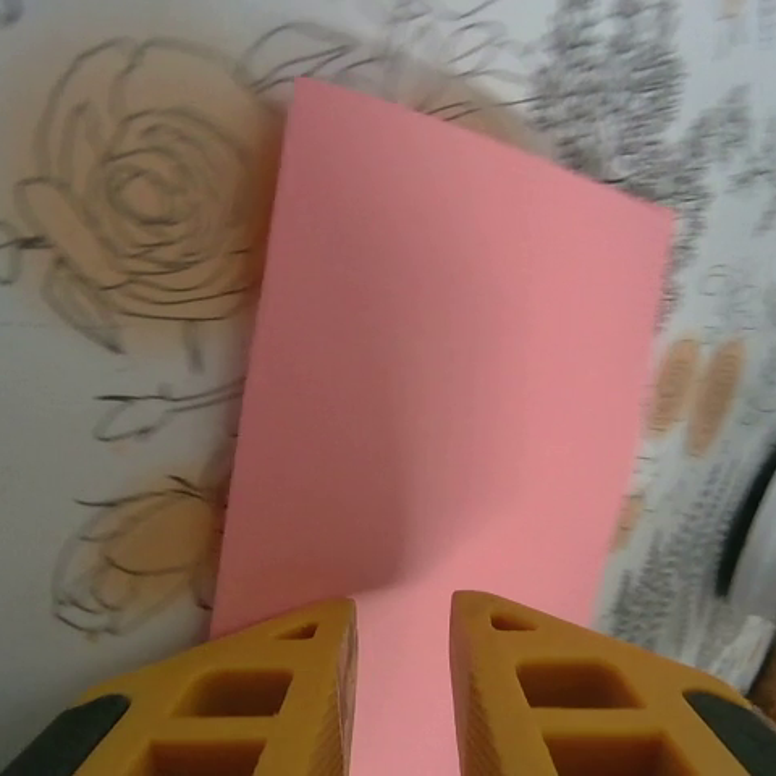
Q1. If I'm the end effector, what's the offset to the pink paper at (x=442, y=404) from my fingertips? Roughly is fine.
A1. right by 0.01 meters, up by 0.03 meters and forward by 0.02 meters

